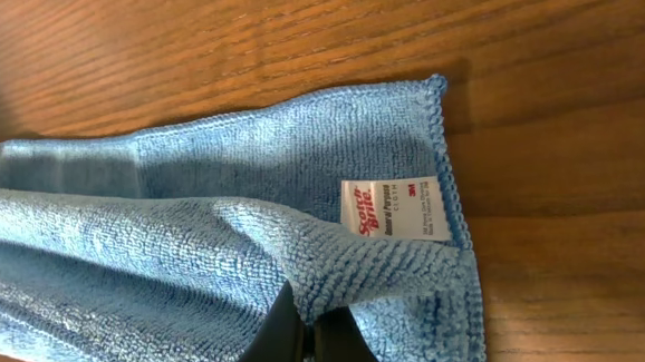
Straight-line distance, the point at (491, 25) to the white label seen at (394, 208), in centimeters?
6.7 cm
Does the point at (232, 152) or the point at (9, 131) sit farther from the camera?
The point at (9, 131)
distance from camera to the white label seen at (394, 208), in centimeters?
12.0 cm
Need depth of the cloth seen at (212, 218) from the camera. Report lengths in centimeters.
13.2 cm
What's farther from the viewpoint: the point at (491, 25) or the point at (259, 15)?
The point at (259, 15)
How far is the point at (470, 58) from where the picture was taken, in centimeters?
11.9 cm
